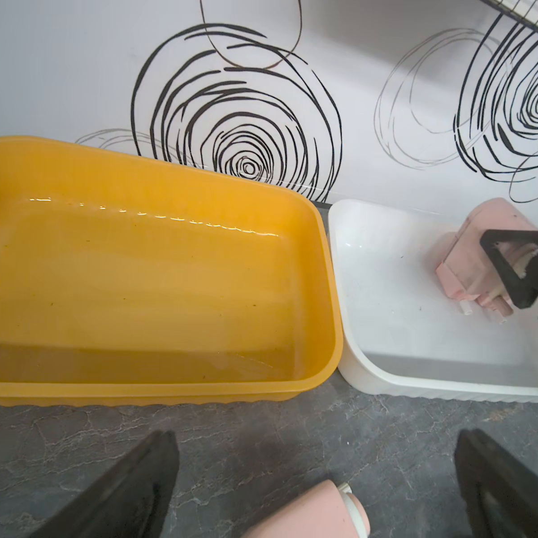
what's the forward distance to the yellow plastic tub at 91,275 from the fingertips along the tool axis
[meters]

About 0.213 m.

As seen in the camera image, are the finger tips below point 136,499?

No.

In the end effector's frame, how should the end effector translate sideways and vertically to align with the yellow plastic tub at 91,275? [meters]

0.230 m to the left; 0.056 m down.

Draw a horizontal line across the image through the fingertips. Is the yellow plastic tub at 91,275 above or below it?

Above.

